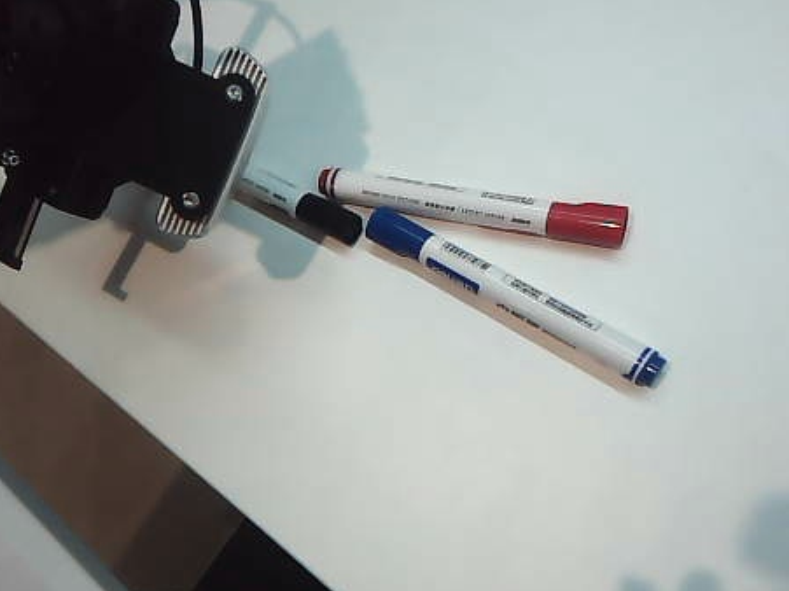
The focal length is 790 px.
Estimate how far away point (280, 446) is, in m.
0.378
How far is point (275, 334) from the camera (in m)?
0.392
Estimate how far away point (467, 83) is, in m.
0.384
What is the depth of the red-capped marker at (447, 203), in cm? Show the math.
Physical span ≈ 14.2 cm
Edge pixels: (319, 187), (624, 227)
Apparent span = √((624 - 319)² + (227 - 187)²) = 308 px
Depth = focal length · physical span / apparent span = 790 · 14.2 / 308 = 36.4 cm
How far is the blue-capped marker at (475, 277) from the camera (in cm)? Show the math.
Physical span ≈ 14.4 cm
Edge pixels: (370, 221), (662, 376)
Apparent span = √((662 - 370)² + (376 - 221)²) = 331 px
Depth = focal length · physical span / apparent span = 790 · 14.4 / 331 = 34.4 cm
